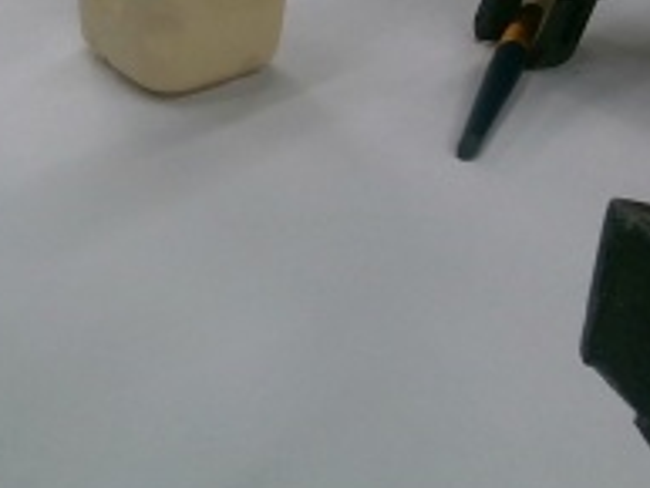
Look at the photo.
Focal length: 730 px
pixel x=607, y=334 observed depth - 0.10 m
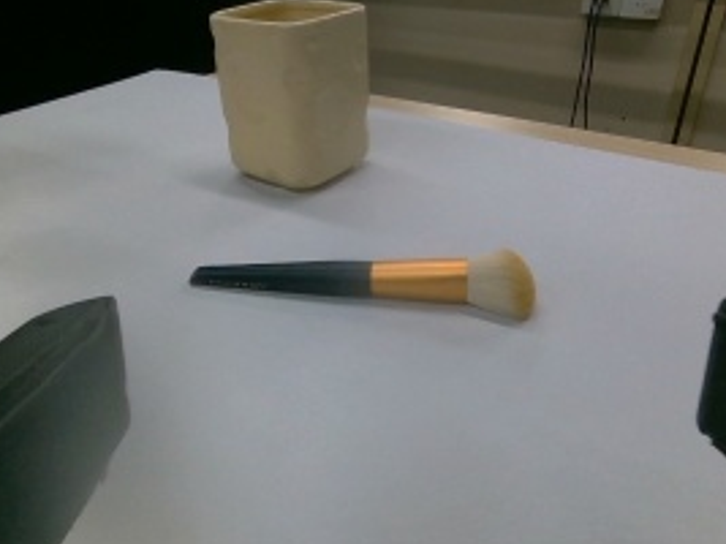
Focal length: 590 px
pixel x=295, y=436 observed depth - 0.22 m
